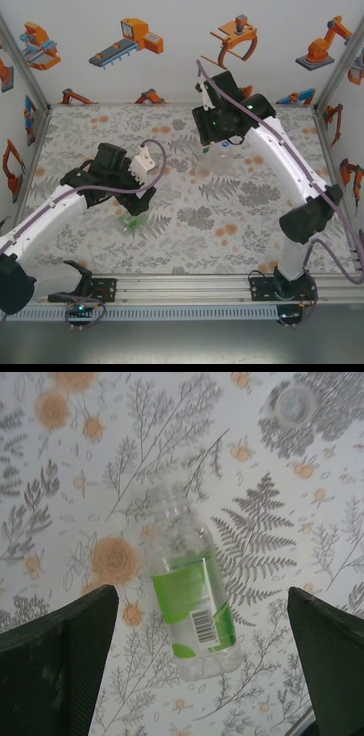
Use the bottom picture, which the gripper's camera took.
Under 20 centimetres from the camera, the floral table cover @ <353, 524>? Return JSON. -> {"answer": false}
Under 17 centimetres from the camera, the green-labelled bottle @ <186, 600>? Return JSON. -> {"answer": false}
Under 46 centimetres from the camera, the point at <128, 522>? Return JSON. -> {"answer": true}
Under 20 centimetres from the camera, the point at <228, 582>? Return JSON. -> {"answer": false}
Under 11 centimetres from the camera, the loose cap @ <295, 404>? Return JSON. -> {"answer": false}
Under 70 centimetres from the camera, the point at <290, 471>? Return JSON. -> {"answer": true}
